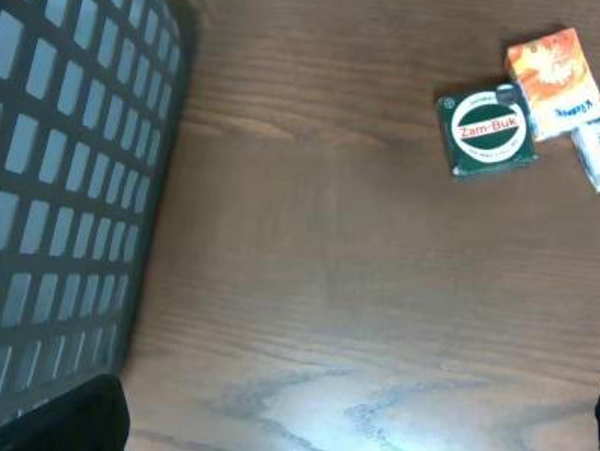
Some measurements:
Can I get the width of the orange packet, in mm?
49 millimeters
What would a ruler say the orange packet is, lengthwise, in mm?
74 millimeters
